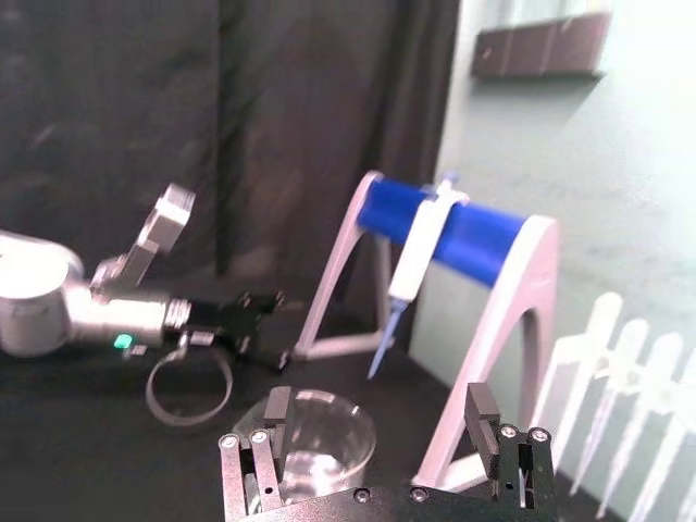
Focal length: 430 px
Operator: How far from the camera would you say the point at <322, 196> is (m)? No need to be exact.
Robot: Roughly 0.95 meters
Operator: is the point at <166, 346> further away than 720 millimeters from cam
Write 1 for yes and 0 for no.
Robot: 0
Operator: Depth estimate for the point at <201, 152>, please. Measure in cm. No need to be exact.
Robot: Roughly 78 centimeters
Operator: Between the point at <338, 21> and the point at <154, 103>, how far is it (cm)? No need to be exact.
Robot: Roughly 38 centimeters
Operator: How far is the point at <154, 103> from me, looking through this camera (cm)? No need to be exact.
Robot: Roughly 72 centimeters
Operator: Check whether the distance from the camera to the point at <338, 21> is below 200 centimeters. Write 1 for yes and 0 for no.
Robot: 1
